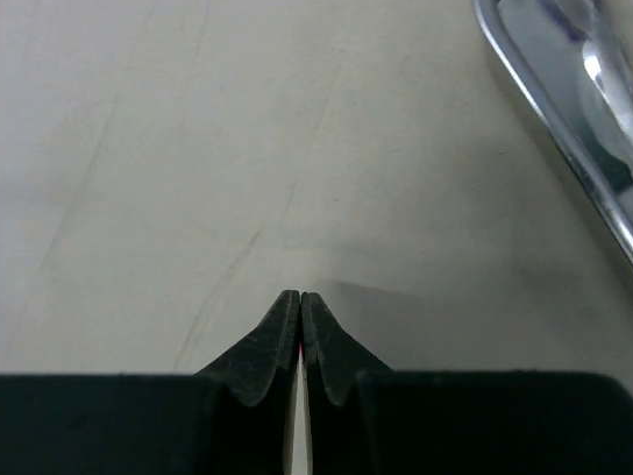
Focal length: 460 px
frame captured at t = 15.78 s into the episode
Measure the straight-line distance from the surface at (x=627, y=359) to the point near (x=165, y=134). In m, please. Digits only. 0.179
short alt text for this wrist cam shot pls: Black gripper above a pale surface, metal tray at the edge
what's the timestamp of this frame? 15.78 s
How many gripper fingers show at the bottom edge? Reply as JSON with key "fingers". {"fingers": 2}
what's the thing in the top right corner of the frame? a shiny metal tray
